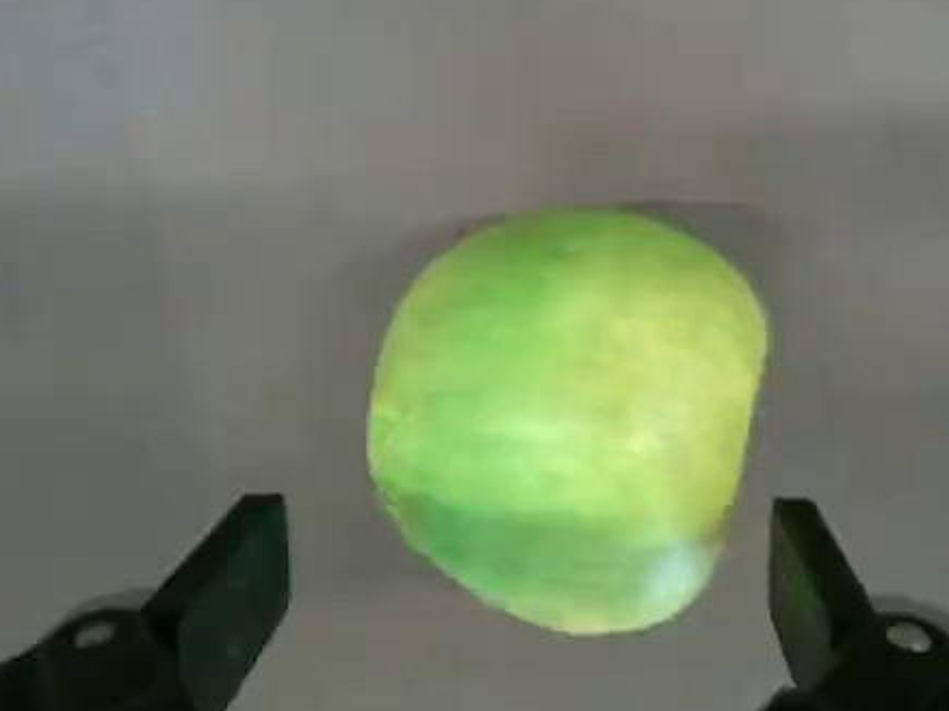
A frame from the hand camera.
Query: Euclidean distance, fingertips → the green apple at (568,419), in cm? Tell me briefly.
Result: Around 3.1 cm, I'd say.
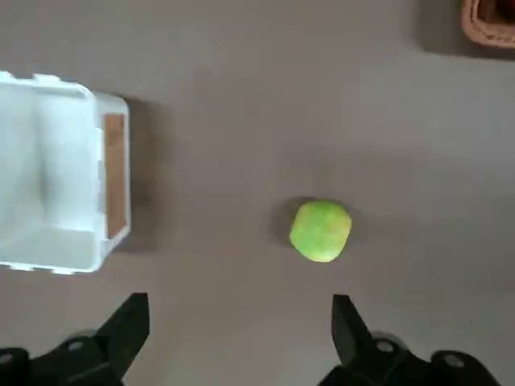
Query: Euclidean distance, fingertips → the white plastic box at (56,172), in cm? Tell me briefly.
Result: Around 42.0 cm, I'd say.
